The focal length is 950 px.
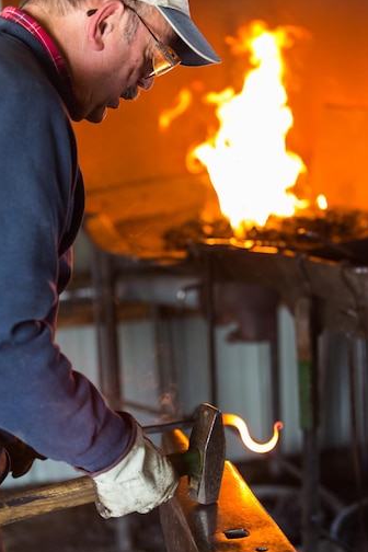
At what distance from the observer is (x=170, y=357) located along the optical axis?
4.00 metres

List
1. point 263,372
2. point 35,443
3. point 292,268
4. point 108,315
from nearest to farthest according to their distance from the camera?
point 35,443, point 292,268, point 108,315, point 263,372

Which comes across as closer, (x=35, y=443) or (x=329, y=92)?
(x=35, y=443)

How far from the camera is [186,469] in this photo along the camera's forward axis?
177 centimetres

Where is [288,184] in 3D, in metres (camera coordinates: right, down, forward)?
(0.44, -0.38, 3.99)

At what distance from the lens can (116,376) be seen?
3567 mm

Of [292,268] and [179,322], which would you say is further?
[179,322]

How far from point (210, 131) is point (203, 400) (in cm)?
118

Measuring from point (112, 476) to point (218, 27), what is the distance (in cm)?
281

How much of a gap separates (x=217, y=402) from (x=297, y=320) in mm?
1001

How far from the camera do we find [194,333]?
161 inches

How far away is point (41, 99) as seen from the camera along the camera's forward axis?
149 cm

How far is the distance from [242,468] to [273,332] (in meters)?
0.88

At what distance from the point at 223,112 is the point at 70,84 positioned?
2.48 meters

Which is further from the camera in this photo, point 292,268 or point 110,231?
point 110,231

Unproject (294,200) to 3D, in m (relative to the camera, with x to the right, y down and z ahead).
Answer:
(0.45, -0.31, 3.87)

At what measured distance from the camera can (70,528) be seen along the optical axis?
3713mm

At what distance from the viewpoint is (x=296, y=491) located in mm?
3687

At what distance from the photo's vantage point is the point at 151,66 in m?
1.73

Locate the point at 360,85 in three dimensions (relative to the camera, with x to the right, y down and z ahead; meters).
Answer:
(0.76, -0.82, 4.07)

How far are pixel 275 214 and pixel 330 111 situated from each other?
80cm

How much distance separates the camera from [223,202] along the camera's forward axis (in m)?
3.87

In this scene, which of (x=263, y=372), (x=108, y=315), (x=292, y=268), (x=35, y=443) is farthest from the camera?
(x=263, y=372)
